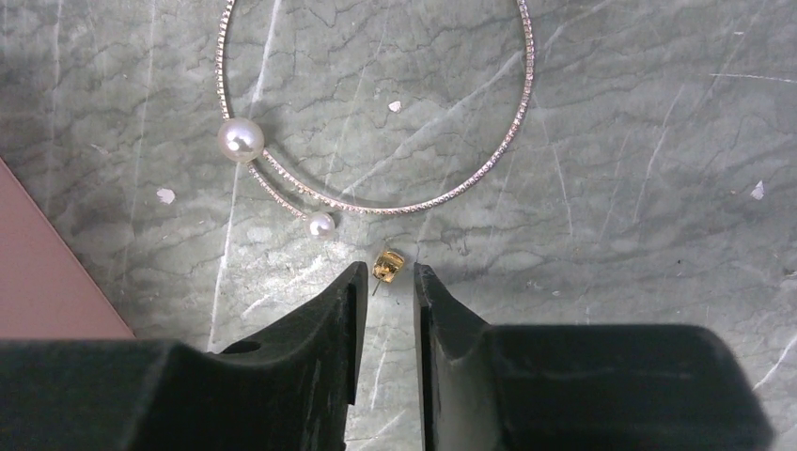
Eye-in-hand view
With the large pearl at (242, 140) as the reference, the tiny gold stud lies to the right in the picture.
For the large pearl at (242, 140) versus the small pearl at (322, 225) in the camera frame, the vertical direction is up.
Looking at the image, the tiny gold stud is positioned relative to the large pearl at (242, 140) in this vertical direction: down.
